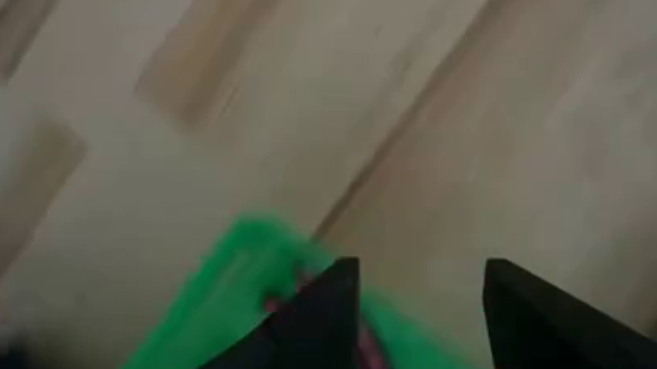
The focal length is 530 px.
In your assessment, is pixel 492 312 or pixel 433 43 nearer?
pixel 492 312

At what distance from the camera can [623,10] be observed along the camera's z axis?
7.75 inches

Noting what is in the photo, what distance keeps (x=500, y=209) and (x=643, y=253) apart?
0.200ft

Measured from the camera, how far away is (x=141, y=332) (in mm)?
223

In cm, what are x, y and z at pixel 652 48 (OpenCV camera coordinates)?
(12.7, -5.4, 19.7)

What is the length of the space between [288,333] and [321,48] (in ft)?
0.510

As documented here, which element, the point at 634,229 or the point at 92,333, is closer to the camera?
the point at 634,229

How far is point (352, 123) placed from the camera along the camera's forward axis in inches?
8.24

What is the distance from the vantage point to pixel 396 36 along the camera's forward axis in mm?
206

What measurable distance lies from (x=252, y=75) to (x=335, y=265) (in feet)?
0.425

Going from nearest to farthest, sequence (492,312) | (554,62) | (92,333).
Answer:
(492,312) < (554,62) < (92,333)

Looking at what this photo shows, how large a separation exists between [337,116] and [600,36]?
0.354 feet

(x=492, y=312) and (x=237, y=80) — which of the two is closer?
(x=492, y=312)

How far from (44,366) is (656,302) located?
0.253 meters

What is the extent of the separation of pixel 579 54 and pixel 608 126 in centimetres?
3.1

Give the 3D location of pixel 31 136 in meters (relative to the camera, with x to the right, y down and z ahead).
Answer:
(-0.117, -0.019, 0.221)

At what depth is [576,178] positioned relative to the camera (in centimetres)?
20.3

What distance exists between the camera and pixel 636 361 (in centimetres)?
6.1

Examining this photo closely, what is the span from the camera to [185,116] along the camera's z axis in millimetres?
215

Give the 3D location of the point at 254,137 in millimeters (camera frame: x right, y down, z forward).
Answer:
(-29, -18, 213)

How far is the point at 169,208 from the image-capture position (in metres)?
0.218

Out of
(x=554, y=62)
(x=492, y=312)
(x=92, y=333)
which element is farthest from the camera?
(x=92, y=333)

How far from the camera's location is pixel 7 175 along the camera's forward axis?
0.223 m
